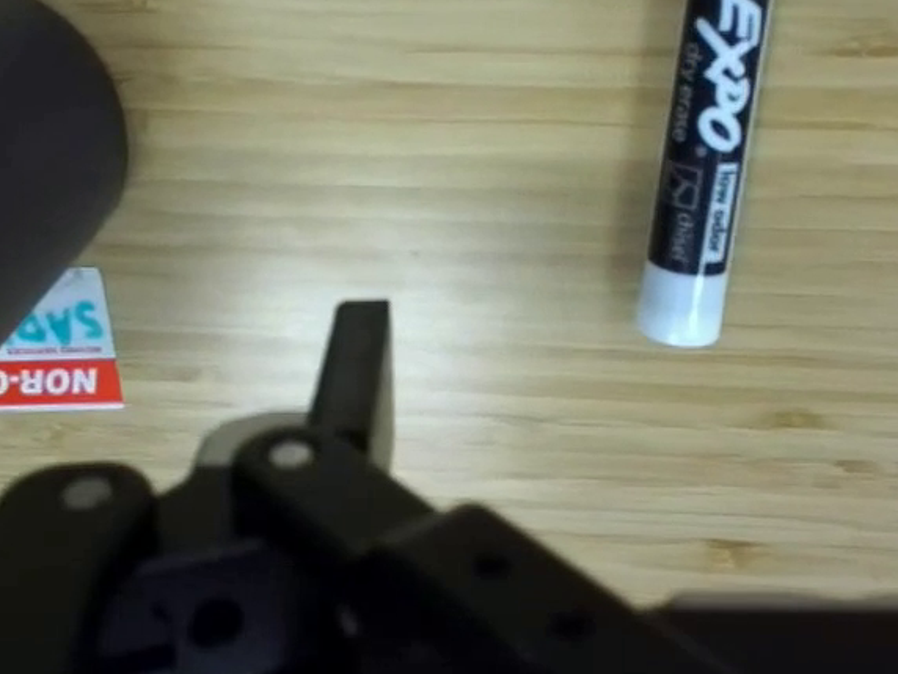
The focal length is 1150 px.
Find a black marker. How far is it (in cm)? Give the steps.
Location: (718, 102)
Endpoints: (681, 39), (764, 52)
Size in pixels = √((764 − 681)² + (52 − 39)²) = 84 px
Real size ≈ 1.7 cm
Depth = focal length × real size ÷ size in pixels = 1150 × 1.7 ÷ 84 = 23.3 cm
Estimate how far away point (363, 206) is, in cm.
26.8
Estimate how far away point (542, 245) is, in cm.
26.8
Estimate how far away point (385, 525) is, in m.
0.100
